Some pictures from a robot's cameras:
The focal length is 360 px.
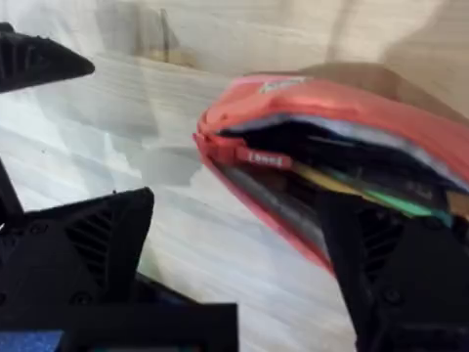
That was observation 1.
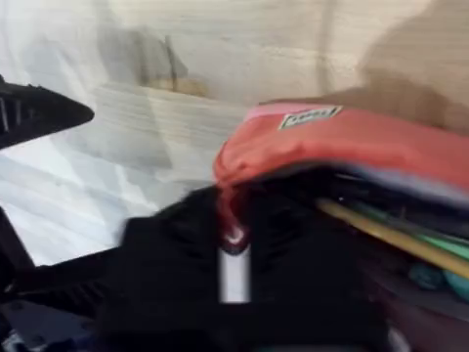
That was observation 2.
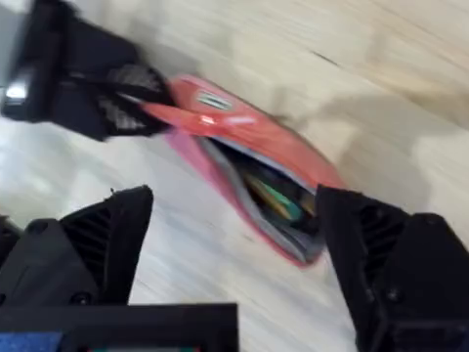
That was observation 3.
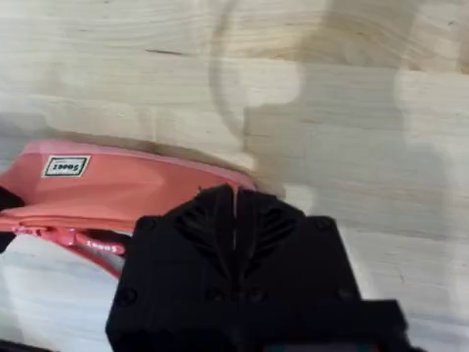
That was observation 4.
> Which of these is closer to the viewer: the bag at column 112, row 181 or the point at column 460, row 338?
The bag at column 112, row 181, by the look of it.
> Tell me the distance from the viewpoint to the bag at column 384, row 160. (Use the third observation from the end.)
About 17.1 centimeters from the camera.
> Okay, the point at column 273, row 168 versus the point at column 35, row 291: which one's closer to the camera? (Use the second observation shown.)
The point at column 273, row 168, by the look of it.
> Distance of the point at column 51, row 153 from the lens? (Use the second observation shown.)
I'd say 43.5 centimeters.
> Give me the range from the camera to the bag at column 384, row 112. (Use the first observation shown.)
Around 18.0 centimeters.
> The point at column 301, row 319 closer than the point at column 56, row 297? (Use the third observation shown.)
No
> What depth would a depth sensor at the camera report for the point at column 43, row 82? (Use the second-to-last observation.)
The point at column 43, row 82 sits about 26.6 centimeters away.
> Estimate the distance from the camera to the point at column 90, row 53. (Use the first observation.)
Depth: 36.7 centimeters.
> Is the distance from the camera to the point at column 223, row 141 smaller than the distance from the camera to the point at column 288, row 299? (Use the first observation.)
Yes
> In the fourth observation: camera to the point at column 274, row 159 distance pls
Around 30.4 centimeters.
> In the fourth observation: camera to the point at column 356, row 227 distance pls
31.6 centimeters, roughly.
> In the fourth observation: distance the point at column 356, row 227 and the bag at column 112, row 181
About 21.0 centimeters apart.
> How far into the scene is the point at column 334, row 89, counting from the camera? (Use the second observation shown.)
Roughly 23.7 centimeters from the viewpoint.
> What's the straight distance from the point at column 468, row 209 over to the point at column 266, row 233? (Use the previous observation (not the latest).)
About 19.9 centimeters, straight-line.
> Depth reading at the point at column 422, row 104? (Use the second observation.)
The point at column 422, row 104 sits about 21.6 centimeters away.
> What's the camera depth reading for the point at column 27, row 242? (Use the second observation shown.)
The camera is 58.9 centimeters from the point at column 27, row 242.
